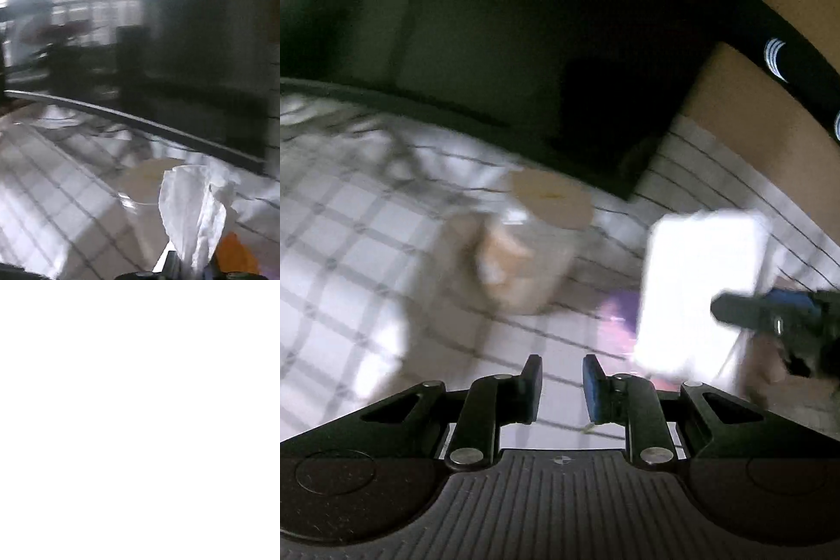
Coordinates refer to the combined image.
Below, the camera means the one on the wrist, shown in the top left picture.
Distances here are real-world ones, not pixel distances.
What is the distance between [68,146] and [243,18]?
1.301 ft

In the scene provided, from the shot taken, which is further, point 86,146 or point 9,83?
point 9,83

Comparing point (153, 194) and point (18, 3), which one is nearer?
point (153, 194)

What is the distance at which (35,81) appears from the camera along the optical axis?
0.680 m

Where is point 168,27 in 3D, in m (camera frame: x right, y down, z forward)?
(0.027, -0.121, 0.336)

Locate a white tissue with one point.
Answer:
[195,206]

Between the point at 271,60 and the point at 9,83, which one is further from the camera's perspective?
the point at 9,83

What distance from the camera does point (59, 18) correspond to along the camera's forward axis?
51.6 centimetres

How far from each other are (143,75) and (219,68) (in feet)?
0.394

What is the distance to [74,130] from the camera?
0.631m

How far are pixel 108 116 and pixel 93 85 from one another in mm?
55

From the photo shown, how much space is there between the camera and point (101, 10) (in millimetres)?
419

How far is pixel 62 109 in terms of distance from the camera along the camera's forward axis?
2.267 feet

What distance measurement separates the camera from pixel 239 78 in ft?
0.940

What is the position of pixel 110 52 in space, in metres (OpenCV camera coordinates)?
(-0.041, -0.120, 0.435)

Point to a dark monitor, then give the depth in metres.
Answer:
(168, 64), 0.356 metres

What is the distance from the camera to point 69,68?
21.46 inches

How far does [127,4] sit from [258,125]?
21.6 cm

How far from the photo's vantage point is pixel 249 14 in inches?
10.05
